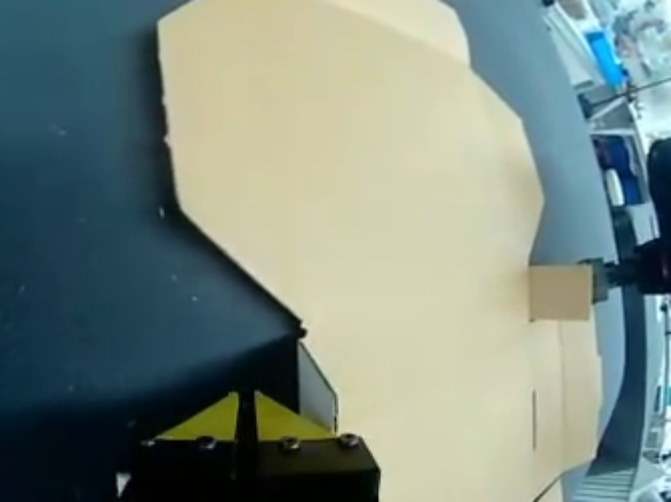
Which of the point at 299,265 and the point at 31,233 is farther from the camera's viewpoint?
the point at 299,265

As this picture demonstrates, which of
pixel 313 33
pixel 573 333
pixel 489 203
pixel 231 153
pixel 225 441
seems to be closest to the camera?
pixel 225 441

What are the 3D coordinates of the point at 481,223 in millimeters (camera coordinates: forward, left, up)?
(231, -84, 16)

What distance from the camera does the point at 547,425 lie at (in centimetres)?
27.4

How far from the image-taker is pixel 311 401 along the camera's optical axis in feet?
0.43

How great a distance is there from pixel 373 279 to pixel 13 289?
0.12 m

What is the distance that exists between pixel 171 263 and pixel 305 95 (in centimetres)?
8.6

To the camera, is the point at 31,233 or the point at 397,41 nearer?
the point at 31,233

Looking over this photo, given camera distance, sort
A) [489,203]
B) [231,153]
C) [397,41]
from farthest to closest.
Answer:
[489,203] → [397,41] → [231,153]

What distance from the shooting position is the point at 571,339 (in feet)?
1.06

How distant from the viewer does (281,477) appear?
2.59 inches

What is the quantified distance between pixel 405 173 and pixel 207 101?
0.10 m

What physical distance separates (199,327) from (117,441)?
0.130 feet

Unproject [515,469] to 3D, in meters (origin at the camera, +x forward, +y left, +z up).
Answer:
(0.229, -0.123, -0.137)

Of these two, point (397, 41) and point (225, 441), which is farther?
point (397, 41)

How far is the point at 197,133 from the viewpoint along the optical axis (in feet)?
0.40

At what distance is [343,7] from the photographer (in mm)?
187

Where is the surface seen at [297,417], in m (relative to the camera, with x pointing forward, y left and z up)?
(0.094, 0.008, -0.039)

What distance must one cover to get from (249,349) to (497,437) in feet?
0.56

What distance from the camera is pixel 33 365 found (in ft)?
0.26

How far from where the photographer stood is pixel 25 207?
0.08 meters

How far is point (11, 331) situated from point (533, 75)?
50.3cm

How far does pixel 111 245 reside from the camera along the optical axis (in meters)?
0.10
